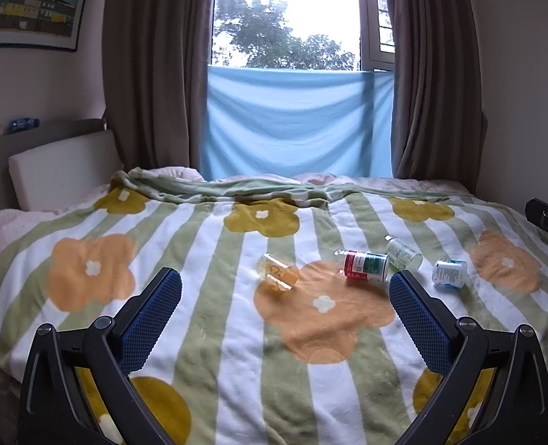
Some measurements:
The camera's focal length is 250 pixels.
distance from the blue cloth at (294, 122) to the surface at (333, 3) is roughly 78.9 centimetres
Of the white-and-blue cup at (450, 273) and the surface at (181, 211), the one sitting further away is the surface at (181, 211).
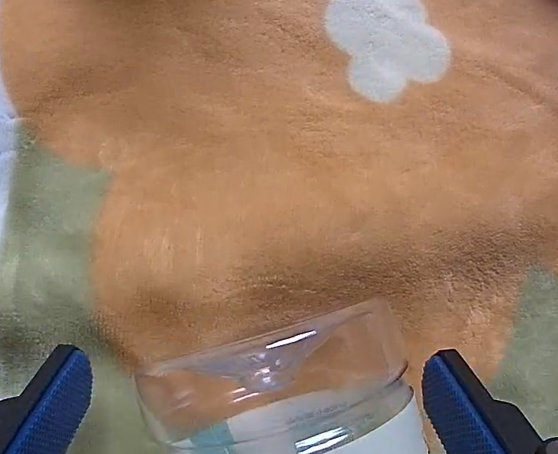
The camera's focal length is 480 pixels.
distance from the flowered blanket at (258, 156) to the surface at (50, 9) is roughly 8.9 centimetres
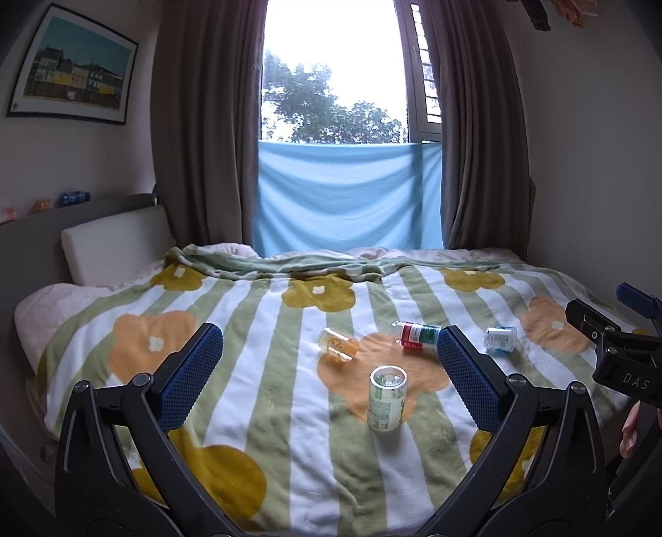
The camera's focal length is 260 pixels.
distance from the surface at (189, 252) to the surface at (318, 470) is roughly 91.2 centimetres
